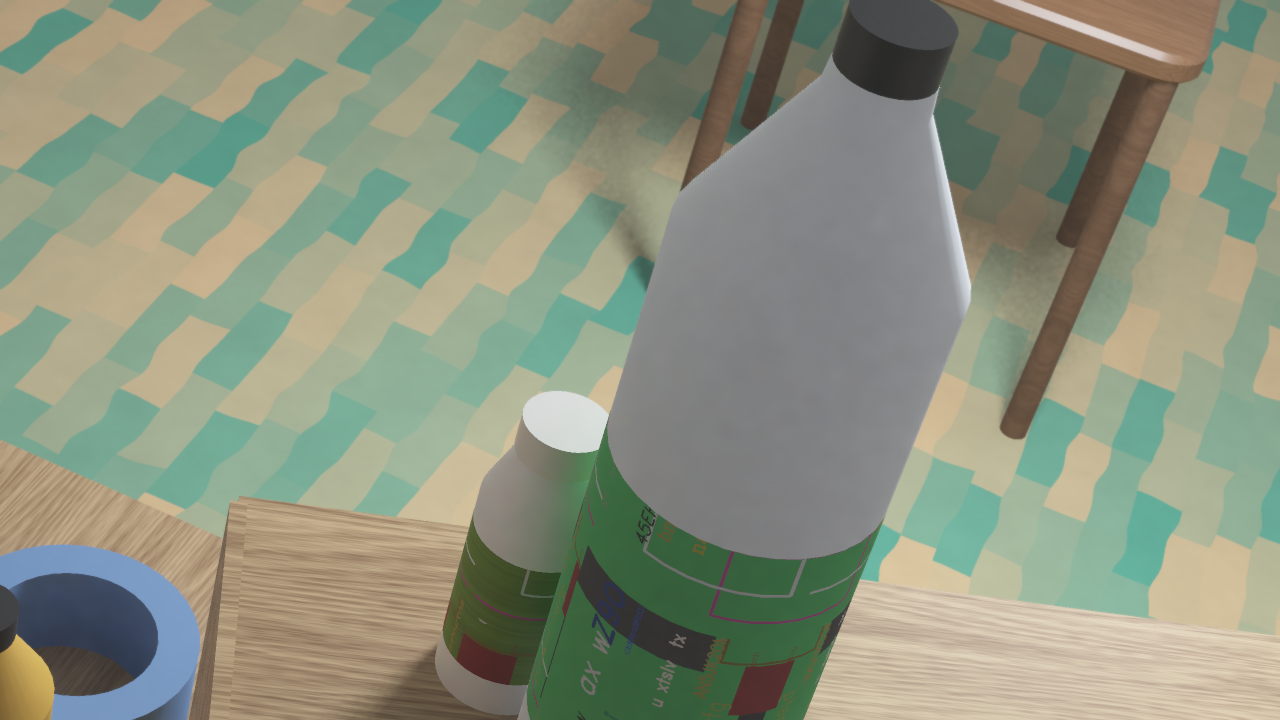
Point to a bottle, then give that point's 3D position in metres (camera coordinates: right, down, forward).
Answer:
(767,398), at (0.035, 0.011, 0.700)

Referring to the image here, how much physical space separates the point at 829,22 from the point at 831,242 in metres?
2.498

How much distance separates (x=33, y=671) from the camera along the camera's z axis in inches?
40.42

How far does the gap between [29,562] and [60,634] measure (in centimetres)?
4.4

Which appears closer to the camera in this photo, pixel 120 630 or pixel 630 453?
pixel 630 453

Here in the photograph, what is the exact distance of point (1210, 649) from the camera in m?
0.993

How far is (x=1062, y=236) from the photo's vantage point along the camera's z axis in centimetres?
287.4

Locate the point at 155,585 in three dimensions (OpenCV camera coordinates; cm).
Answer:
(-22.3, 10.4, 117.9)

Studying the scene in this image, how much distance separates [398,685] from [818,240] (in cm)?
27.4

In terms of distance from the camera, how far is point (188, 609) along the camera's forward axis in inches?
46.14

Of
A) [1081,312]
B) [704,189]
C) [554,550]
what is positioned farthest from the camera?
[1081,312]

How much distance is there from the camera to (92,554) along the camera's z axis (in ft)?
3.886

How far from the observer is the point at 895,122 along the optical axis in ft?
2.221

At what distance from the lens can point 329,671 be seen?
87.4 centimetres

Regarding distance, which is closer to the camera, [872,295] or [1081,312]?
[872,295]

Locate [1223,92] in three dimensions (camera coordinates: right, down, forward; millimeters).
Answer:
(739, -339, 3245)

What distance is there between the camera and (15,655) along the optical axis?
40.01 inches

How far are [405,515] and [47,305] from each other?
40.5 cm
